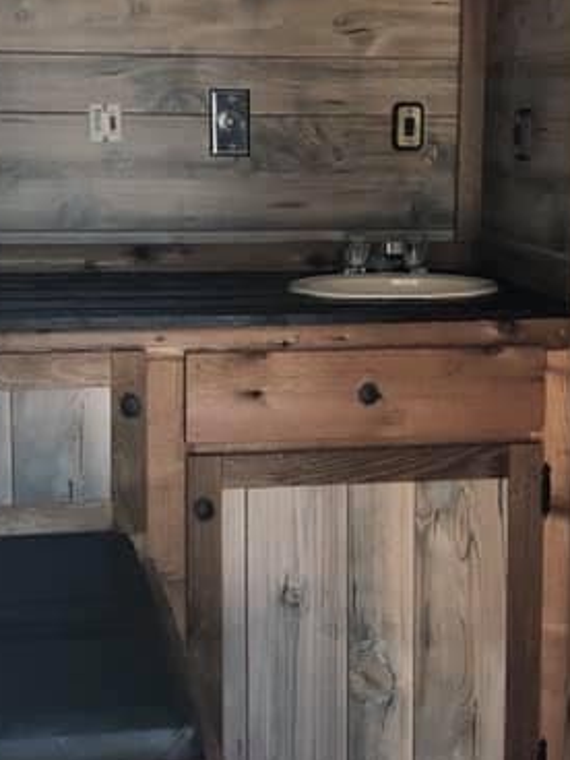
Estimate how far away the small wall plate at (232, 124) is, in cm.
310.0
